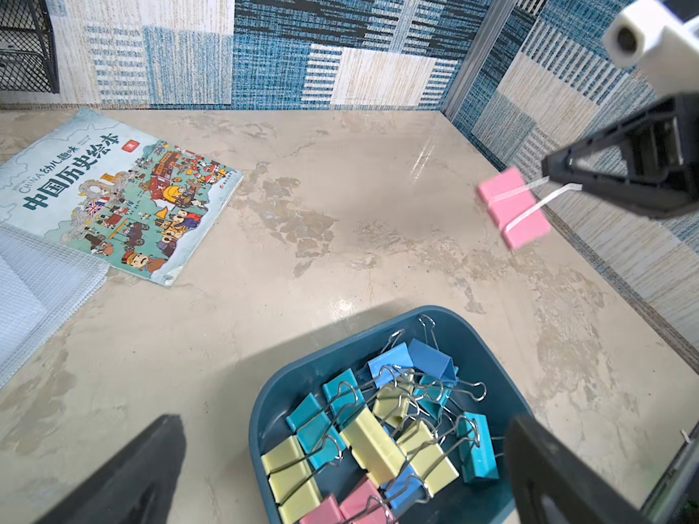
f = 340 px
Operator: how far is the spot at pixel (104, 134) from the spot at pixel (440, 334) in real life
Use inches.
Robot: They're about 18.9 inches apart.
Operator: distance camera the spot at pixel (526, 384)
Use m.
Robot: Somewhere near 0.426 meters.
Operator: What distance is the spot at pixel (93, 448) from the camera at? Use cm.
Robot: 26.7 centimeters or so.
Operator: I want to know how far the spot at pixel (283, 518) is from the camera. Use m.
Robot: 0.270 meters from the camera.
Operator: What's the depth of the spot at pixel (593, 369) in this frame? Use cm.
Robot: Maybe 47.5 centimeters.
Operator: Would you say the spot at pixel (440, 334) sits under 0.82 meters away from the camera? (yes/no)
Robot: Yes.
